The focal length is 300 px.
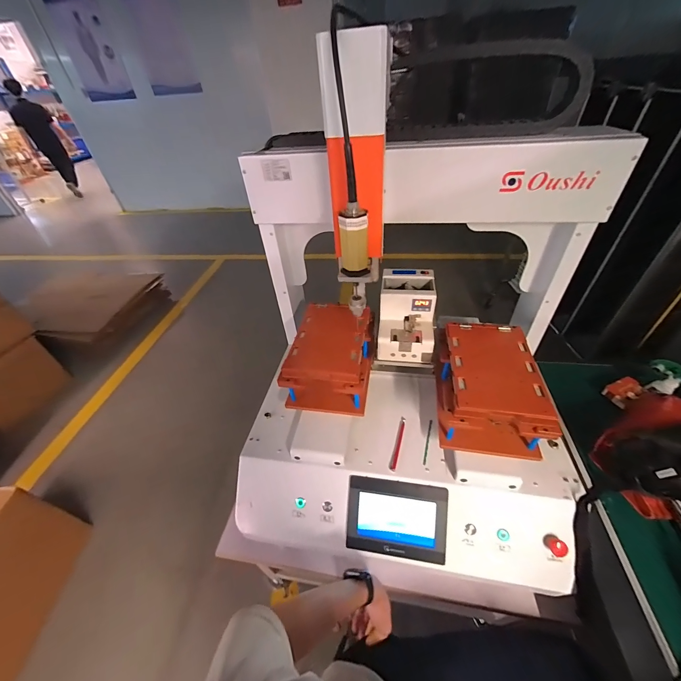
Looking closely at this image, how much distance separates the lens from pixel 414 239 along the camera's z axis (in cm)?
230.9

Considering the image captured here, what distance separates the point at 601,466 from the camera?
1.842 ft

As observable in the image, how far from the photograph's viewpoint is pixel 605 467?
0.554m

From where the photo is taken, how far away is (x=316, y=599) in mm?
412

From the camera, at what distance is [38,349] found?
1611 millimetres

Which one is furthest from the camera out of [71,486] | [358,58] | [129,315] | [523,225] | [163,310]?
[163,310]

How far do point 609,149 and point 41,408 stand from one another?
8.030 ft

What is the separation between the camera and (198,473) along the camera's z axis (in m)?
1.488

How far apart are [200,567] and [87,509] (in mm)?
568

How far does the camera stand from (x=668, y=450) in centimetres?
48.5

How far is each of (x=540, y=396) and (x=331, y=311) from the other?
0.485 metres

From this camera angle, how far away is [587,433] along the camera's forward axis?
2.338 feet

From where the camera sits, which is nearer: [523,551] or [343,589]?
[343,589]

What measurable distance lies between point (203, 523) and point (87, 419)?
0.876m

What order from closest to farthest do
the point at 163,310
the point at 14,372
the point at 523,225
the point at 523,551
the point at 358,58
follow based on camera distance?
the point at 358,58, the point at 523,551, the point at 523,225, the point at 14,372, the point at 163,310

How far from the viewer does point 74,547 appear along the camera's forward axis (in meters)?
1.119

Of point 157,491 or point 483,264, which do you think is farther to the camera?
point 483,264

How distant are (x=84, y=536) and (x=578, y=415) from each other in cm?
173.4

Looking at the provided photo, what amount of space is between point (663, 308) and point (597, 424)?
904 millimetres

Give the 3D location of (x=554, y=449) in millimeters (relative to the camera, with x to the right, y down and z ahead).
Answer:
(451, 229, 632)

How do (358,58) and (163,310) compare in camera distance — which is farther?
(163,310)

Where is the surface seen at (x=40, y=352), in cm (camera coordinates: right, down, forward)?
(-161.9, 6.3, 161.6)

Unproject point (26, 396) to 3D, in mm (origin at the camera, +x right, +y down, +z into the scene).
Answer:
(-1641, 291, 1566)
